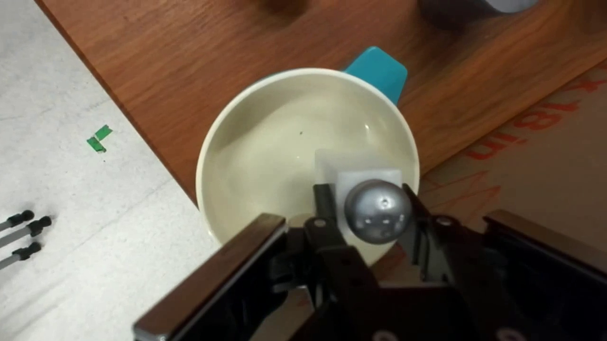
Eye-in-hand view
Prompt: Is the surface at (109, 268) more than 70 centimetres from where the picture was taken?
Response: yes

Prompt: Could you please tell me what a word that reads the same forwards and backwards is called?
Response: A palindrome

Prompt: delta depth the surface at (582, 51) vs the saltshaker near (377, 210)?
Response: approx. 11.0 centimetres

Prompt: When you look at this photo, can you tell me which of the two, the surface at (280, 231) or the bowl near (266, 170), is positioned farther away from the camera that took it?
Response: the bowl near (266, 170)

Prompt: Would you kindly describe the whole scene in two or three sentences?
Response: A dark gripper holds a whitish object with a shiny silver, domed top over a cream bowl with a teal handle. The bowl sits by a brown wooden surface, with a pale surface to the left and cardboard with red printing to the right. Small green pieces of tape and some dark-tipped rods are also visible on the pale surface.

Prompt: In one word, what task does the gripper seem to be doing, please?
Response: Manipulation

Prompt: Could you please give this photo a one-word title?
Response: Gripping

